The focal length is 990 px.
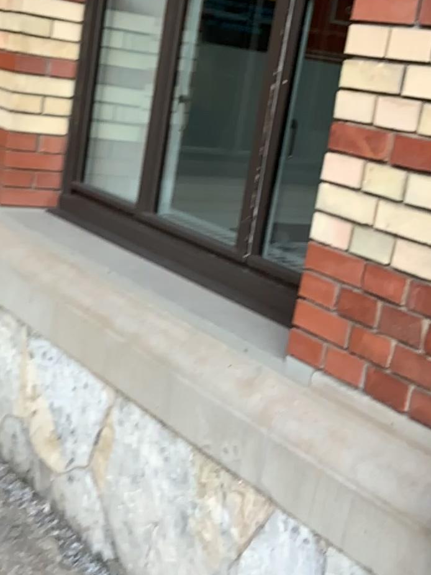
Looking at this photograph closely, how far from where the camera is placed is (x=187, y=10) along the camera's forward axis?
3191mm

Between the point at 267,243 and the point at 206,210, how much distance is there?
1.21 feet

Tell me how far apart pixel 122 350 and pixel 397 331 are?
0.99 metres

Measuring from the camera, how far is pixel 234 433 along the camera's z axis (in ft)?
7.92

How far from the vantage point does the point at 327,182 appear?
2.26 m

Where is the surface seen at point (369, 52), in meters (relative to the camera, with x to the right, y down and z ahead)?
(0.34, -0.52, 2.18)

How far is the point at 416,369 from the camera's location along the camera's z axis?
2089 mm

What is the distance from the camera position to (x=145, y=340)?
278 cm

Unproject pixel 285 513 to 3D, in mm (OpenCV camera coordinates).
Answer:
(159, 514, 2272)

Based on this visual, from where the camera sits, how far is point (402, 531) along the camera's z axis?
1.99 metres

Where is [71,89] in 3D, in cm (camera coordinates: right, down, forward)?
(-54, -74, 366)

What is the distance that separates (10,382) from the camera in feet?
11.4

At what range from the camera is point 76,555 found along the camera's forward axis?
2920 millimetres

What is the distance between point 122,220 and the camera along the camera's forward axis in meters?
3.50
